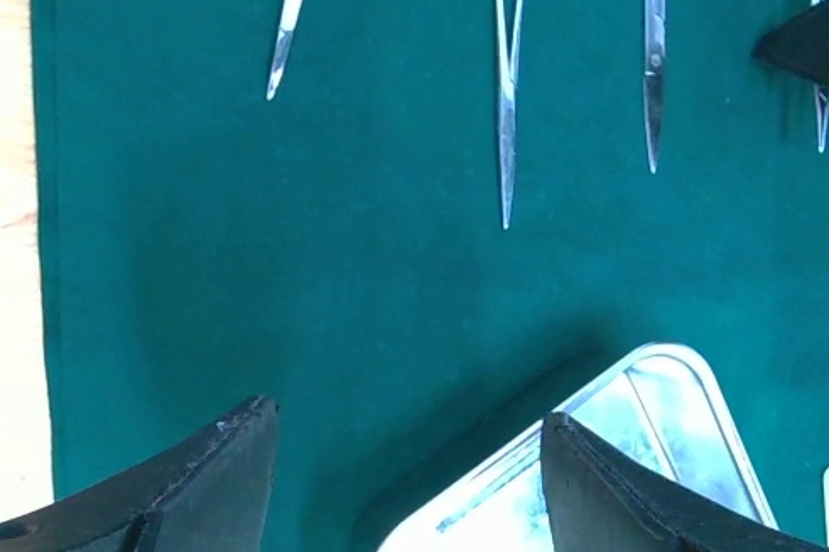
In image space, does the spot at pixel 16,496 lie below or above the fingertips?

Below.

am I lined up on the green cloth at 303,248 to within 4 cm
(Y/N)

N.

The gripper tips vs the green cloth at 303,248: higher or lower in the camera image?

Lower.

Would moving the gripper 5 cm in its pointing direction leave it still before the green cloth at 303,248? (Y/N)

Y.

